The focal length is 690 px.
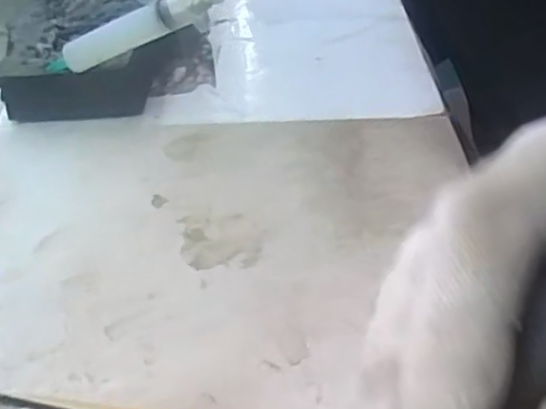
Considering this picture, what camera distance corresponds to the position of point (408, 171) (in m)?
0.343

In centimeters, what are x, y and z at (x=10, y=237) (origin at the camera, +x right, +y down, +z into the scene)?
(-12.5, 1.6, 32.8)

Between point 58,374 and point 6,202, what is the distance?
10.6cm

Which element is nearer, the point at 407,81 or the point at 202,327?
the point at 202,327

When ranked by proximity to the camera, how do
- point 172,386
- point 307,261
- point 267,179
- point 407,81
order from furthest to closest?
point 407,81 → point 267,179 → point 307,261 → point 172,386

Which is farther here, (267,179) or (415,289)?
(267,179)

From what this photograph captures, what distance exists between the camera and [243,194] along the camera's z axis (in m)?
0.338

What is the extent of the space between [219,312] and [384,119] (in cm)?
14.6

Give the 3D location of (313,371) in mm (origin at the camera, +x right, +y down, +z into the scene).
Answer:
(15, 64, 275)

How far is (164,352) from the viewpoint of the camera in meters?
0.283

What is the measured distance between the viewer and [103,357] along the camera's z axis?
28.3 centimetres

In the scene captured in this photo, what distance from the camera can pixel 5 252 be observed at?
32.2cm

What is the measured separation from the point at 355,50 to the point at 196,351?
0.217m

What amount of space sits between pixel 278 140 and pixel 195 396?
144mm

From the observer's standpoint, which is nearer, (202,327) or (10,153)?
(202,327)

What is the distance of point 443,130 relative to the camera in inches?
14.28

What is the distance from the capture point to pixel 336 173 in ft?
1.130

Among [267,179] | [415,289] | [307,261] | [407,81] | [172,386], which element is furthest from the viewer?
[407,81]

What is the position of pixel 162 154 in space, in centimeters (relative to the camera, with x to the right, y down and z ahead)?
(-5.8, -2.6, 36.0)

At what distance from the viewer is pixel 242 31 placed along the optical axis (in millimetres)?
428

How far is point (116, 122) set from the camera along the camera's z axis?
38.2 cm

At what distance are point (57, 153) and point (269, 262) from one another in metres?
0.138

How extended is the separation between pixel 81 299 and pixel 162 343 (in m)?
0.044
